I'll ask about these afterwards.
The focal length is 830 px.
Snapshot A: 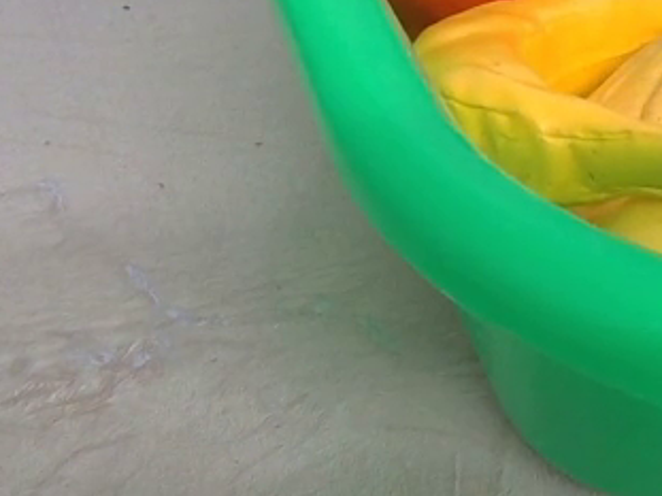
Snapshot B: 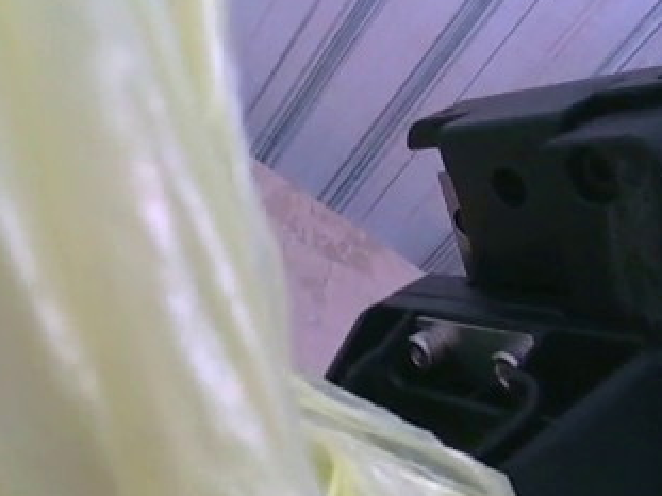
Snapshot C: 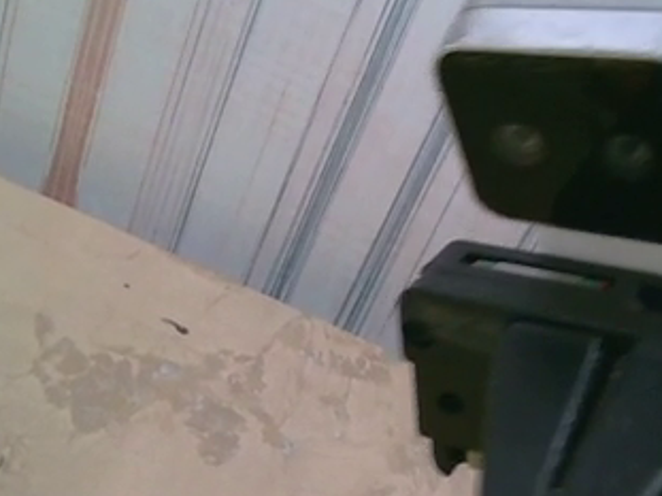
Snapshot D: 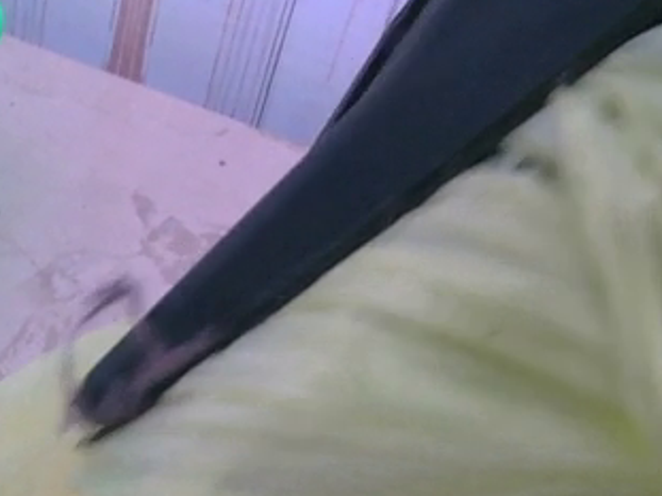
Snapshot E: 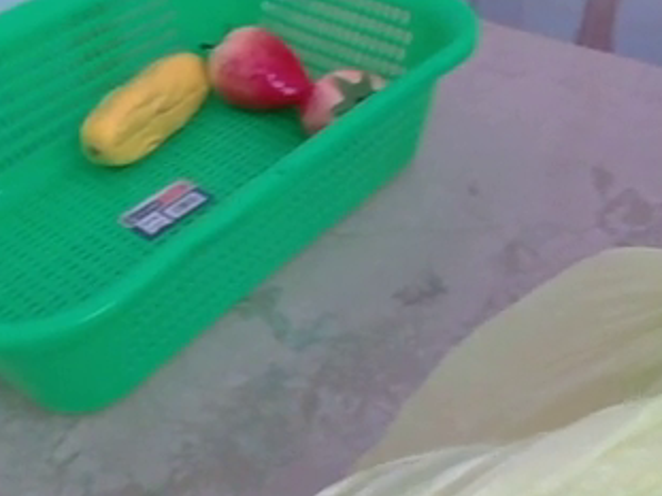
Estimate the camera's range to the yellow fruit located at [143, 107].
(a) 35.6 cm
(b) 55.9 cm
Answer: (b) 55.9 cm
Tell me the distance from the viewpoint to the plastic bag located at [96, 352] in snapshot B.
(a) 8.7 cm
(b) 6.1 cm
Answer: (b) 6.1 cm
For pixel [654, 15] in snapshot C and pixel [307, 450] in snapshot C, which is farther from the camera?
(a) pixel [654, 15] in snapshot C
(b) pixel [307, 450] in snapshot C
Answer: (b) pixel [307, 450] in snapshot C
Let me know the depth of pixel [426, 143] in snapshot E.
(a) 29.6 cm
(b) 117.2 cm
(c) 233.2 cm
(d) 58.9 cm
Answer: (d) 58.9 cm
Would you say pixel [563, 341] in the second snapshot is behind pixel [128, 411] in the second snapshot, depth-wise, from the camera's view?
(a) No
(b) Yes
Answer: (b) Yes
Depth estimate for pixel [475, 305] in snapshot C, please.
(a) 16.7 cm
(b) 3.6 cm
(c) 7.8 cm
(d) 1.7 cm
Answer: (a) 16.7 cm
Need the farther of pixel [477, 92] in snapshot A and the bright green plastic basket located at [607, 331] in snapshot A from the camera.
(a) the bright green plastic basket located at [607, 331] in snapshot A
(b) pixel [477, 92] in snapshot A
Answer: (b) pixel [477, 92] in snapshot A
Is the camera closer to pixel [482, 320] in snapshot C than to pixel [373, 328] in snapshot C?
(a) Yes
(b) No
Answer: (a) Yes
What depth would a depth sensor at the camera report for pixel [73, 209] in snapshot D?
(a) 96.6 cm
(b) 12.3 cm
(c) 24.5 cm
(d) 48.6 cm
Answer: (d) 48.6 cm
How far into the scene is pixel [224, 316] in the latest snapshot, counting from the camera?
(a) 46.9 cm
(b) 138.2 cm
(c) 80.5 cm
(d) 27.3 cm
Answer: (a) 46.9 cm
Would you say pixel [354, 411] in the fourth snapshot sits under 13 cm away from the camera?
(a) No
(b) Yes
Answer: (b) Yes
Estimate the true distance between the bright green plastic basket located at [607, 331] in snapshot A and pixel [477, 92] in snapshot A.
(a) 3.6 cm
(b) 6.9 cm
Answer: (b) 6.9 cm
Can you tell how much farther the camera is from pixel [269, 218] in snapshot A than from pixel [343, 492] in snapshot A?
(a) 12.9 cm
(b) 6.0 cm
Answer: (b) 6.0 cm
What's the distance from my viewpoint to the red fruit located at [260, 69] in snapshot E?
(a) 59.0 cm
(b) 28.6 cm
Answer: (a) 59.0 cm
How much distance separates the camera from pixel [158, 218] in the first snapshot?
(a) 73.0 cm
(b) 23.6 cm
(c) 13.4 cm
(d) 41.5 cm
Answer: (b) 23.6 cm
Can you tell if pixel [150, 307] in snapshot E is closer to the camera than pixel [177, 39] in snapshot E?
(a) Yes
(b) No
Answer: (a) Yes
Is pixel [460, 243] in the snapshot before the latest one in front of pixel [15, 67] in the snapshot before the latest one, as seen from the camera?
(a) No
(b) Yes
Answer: (b) Yes
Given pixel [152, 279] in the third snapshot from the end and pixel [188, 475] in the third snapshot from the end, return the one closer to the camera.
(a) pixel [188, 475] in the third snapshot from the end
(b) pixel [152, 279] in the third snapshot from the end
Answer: (a) pixel [188, 475] in the third snapshot from the end
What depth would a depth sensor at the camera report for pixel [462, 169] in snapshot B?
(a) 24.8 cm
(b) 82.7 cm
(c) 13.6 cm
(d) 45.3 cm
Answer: (c) 13.6 cm
